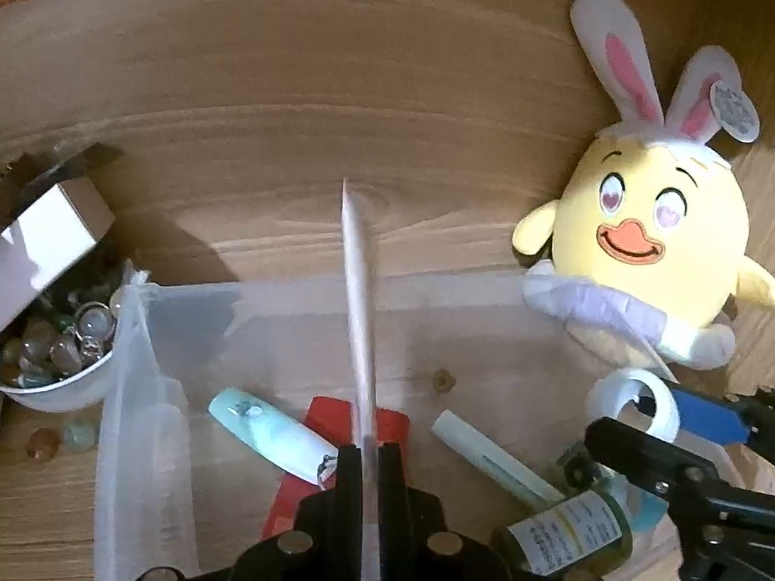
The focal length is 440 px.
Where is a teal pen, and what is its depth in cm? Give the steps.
Pixel: (266, 432)
Opposite edges: (260, 456), (288, 414)
Size in pixels = sqrt((288 - 260)^2 + (456 - 414)^2) = 50 px
True size ≈ 2.4 cm
Distance = focal length * true size / size in pixels = 440 * 2.4 / 50 = 21.1 cm
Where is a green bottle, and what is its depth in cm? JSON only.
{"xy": [575, 531], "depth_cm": 14.7}
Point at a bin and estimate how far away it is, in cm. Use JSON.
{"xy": [138, 386], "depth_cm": 15.6}
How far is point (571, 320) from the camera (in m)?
0.264
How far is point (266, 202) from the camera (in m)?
0.254
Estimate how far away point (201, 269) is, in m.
0.265
